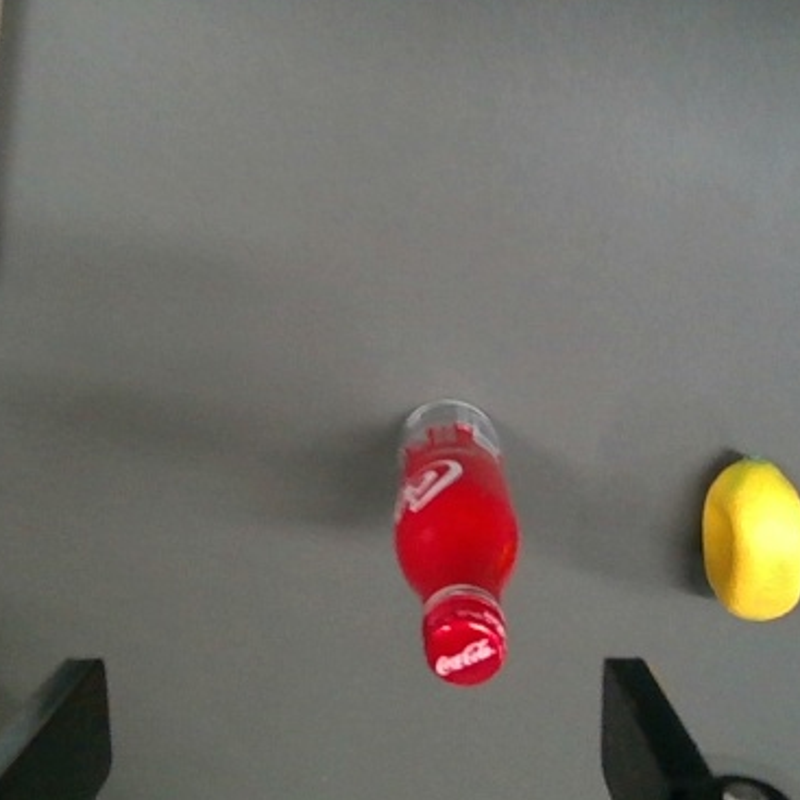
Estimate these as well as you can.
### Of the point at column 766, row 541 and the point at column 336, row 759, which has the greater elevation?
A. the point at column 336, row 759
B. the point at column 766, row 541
B

